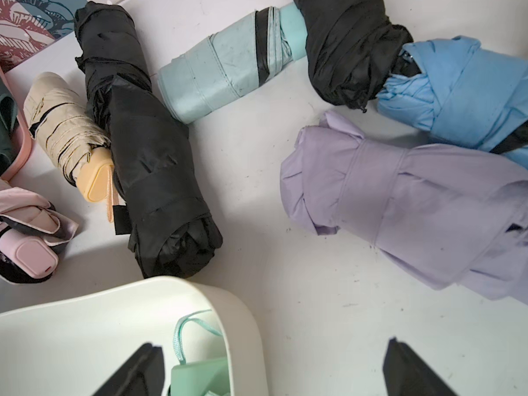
### How far must the jaws travel forward to reach the level of the black umbrella located at (175, 235)?
around 122 millimetres

### Sideways adjustment for the black umbrella located at (175, 235)?
left by 74 millimetres

